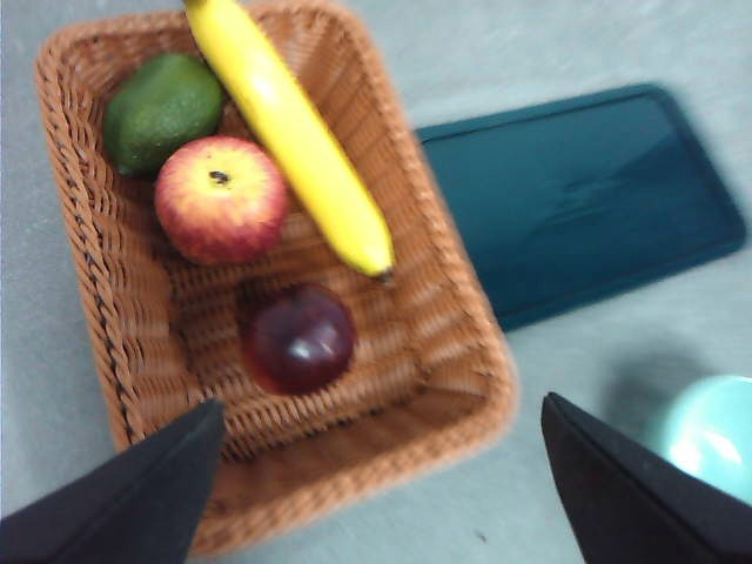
Would moving the green avocado rightward in the camera view bring it horizontally closer to the yellow banana? yes
Which side of the plum is the green avocado not on, right or left? right
Which way does the red-yellow apple travel if it's shoved outward, away from the photo's middle, left or right? left
Say the red-yellow apple is blown rightward. Does it drift toward the middle or the edge of the image? the middle
